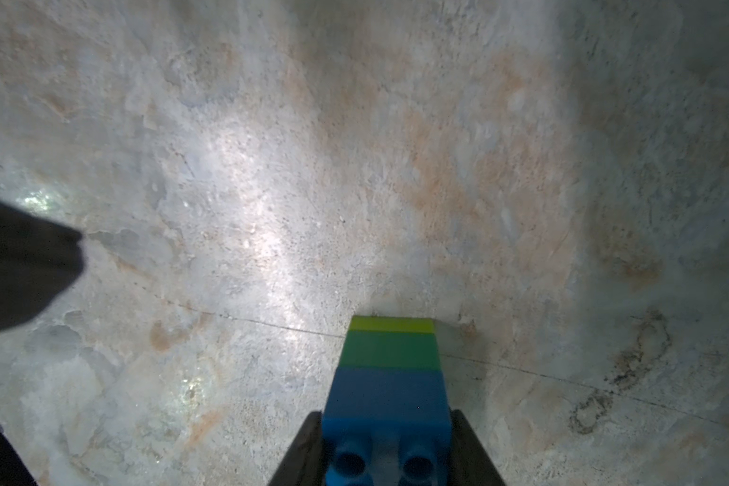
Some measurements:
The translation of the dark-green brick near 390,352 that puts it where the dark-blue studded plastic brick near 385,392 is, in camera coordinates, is 2 mm to the left, 6 mm down and 15 mm back.
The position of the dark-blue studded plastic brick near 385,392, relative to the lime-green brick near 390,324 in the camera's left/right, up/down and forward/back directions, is 3 mm to the left, 12 mm down and 25 mm back.
